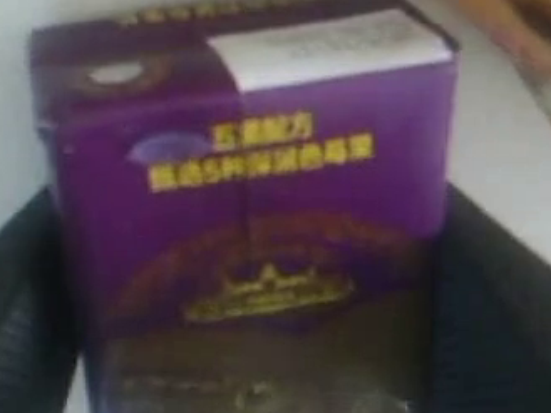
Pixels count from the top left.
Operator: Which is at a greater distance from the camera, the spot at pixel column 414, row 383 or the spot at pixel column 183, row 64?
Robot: spot at pixel column 414, row 383
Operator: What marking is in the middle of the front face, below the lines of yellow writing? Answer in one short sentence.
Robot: There is a gold crown-like emblem.
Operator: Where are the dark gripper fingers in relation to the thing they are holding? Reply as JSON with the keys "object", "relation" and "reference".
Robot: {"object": "dark gripper fingers", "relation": "next to, on both sides of", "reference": "purple box"}
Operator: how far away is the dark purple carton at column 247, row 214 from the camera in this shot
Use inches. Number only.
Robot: 3.9
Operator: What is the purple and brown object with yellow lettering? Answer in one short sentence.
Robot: It is a product box with Chinese writing on it.
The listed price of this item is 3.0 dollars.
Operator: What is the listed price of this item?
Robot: 3.0 dollars
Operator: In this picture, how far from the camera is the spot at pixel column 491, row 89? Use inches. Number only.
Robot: 5.6
